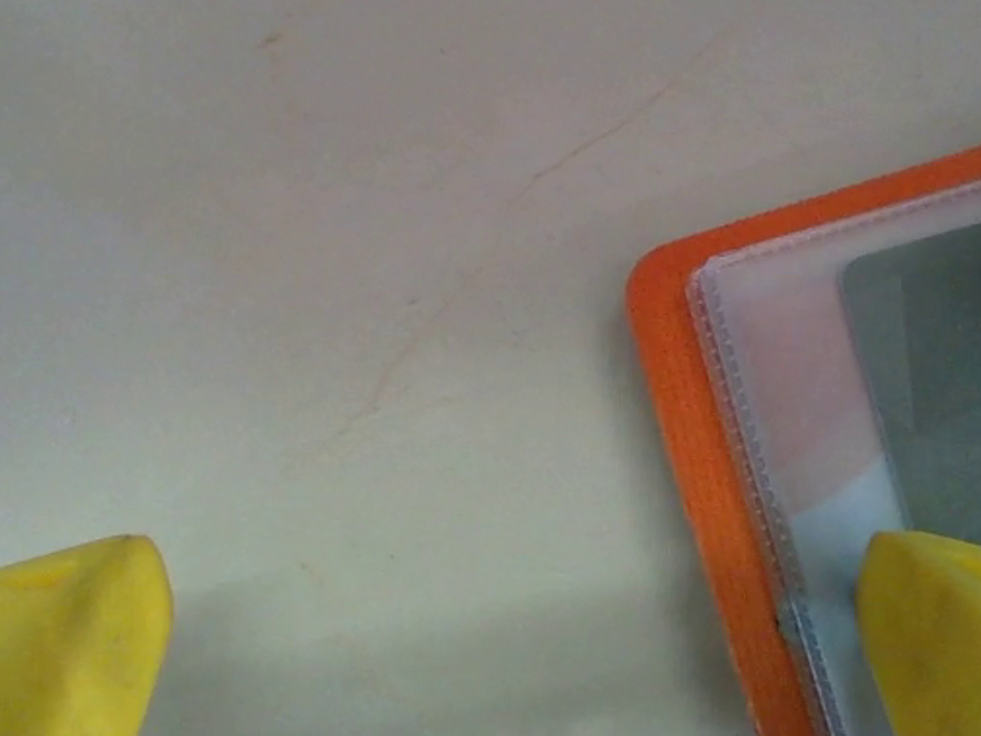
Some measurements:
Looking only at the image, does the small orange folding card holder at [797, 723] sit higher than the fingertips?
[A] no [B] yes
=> A
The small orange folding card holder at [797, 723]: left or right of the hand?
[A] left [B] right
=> B
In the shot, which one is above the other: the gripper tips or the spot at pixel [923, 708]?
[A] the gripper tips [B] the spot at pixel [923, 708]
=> A
